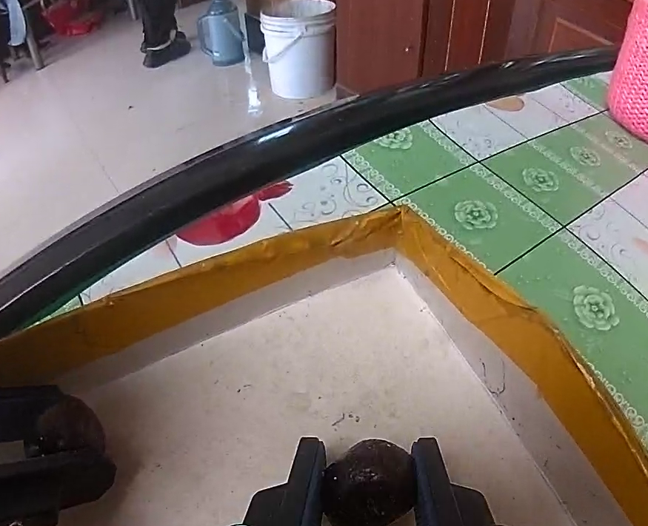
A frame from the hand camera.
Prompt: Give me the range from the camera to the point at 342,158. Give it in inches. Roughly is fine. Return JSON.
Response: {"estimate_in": 9}

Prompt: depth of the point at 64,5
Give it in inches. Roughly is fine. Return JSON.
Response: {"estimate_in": 113}

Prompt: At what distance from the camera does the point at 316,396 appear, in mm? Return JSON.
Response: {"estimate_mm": 143}

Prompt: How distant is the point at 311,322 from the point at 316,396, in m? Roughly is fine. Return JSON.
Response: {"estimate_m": 0.03}

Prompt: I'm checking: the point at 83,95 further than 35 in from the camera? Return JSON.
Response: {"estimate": true}

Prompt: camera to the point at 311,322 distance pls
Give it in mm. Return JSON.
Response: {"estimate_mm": 162}

